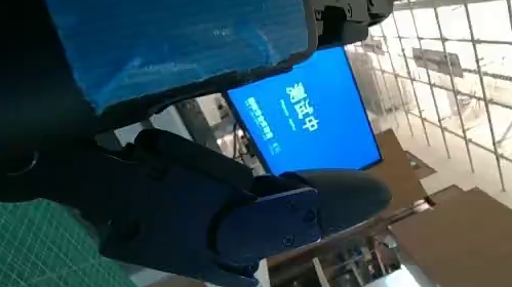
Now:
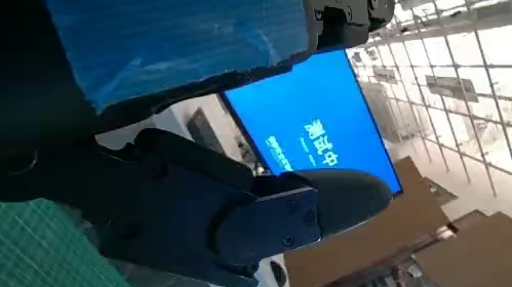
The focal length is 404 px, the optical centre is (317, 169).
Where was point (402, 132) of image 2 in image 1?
[386, 105]
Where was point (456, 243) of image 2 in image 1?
[432, 217]
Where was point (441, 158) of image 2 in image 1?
[423, 132]
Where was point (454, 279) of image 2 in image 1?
[427, 250]
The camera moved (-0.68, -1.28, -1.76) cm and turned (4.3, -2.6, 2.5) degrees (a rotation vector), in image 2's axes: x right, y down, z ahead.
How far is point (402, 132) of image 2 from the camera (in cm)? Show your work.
Match in image 1: (386, 105)
Lens distortion: small
With the camera's turn undone = (386, 105) rotated by (-4.3, 2.6, -2.5) degrees = (402, 132)
Disparity in x = 402 - 402 = 0 px, too small to triangulate
Depth ~ 505.4 cm
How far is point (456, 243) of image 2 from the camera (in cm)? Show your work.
Match in image 1: (432, 217)
Lens distortion: small
With the camera's turn undone = (432, 217) rotated by (-4.3, 2.6, -2.5) degrees = (456, 243)
Disparity in x = 456 - 456 = 0 px, too small to triangulate
Depth ~ 294.9 cm
